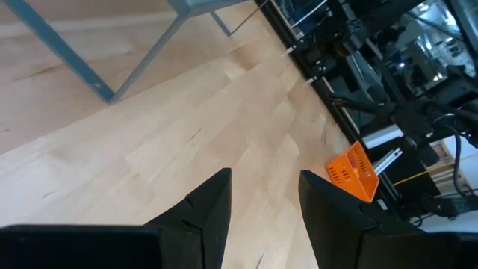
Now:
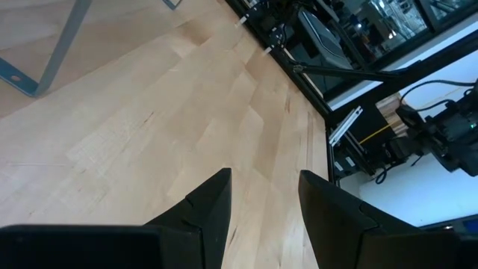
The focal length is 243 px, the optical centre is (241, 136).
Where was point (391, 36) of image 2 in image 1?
[437, 78]
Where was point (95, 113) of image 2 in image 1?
[153, 124]
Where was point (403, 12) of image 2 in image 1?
[452, 55]
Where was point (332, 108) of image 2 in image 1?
[369, 146]
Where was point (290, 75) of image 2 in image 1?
[328, 107]
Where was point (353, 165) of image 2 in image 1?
[385, 209]
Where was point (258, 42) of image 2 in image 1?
[302, 73]
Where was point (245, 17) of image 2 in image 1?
[291, 48]
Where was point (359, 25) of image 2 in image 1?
[402, 64]
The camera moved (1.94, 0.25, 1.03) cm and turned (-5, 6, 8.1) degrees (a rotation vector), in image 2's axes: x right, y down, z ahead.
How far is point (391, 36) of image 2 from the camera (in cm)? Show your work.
Same point in image 1: (437, 78)
Lens distortion: small
With the camera's turn undone = (437, 78) rotated by (5, -6, -8.1) degrees = (392, 36)
Disparity in x = 392 - 391 = 1 px, too small to triangulate
Depth ≈ 259.2 cm
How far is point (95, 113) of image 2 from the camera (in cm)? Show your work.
Same point in image 1: (153, 124)
Lens distortion: small
With the camera's turn undone = (153, 124) rotated by (5, -6, -8.1) degrees = (120, 117)
Disparity in x = 120 - 95 = 25 px
Pixels from centre = 120 - 241 = -121 px
Depth = (focal length · move right - pixels from centre · move ahead) / disparity = (243 · 1.94 - (-121) · 1.03) / 25 = (471.42 - (-124.63)) / 25 = 596.05 / 25 = 23.8 cm
